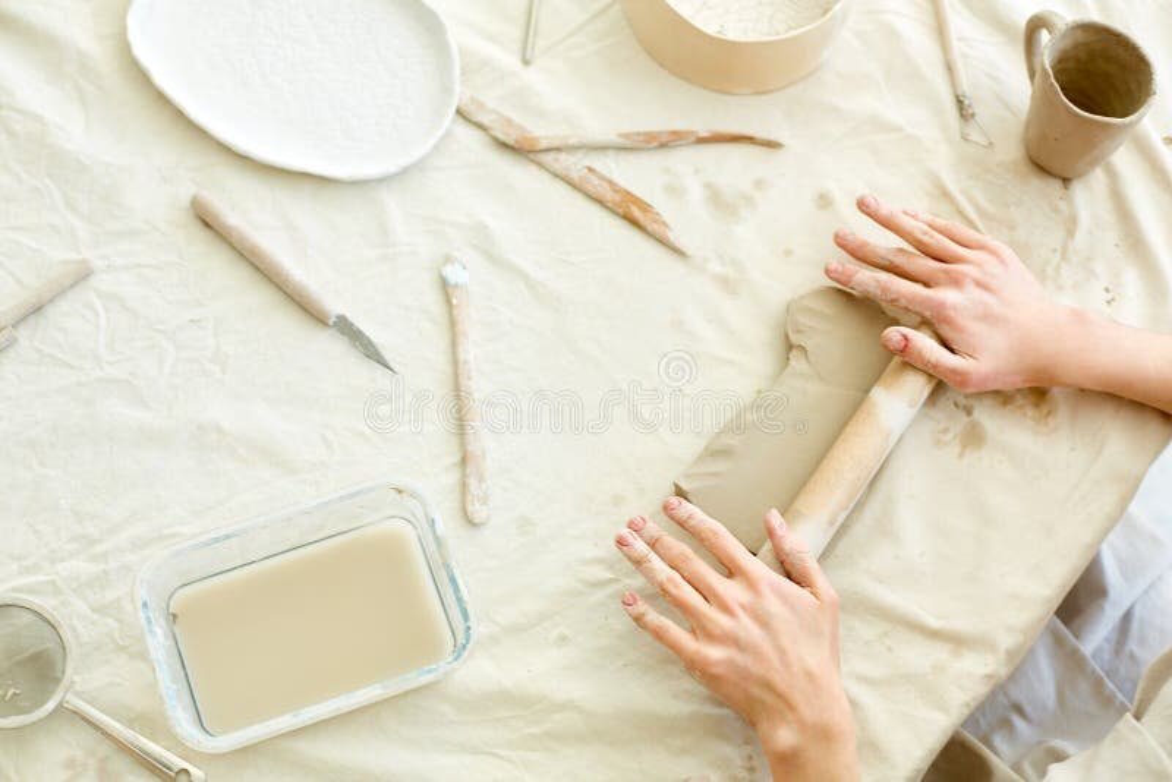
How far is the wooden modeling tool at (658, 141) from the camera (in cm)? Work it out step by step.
Edge pixels: (503, 144), (767, 137)
Actual size across the view ~ 27.3 cm
Size in the image = sqrt((767 - 503)**2 + (144 - 137)**2) = 264 px
Focal length ~ 1090 px
Depth = focal length * actual size / size in the image = 1090 * 27.3 / 264 = 112.7 cm
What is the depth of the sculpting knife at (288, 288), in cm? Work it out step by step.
Edge pixels: (190, 199), (396, 373)
Actual size across the view ~ 25.4 cm
Size in the image = sqrt((396 - 190)**2 + (373 - 199)**2) = 270 px
Depth = focal length * actual size / size in the image = 1090 * 25.4 / 270 = 102.5 cm
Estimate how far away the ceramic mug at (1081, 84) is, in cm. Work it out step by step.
Edge pixels: (1078, 18), (1078, 178)
Actual size across the view ~ 16.0 cm
Size in the image = 178 - 18 = 160 px
Depth = focal length * actual size / size in the image = 1090 * 16.0 / 160 = 109.0 cm
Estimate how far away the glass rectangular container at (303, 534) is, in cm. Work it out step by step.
Edge pixels: (152, 666), (453, 561)
Actual size across the view ~ 26.9 cm
Size in the image = sqrt((453 - 152)**2 + (666 - 561)**2) = 319 px
Depth = focal length * actual size / size in the image = 1090 * 26.9 / 319 = 91.9 cm
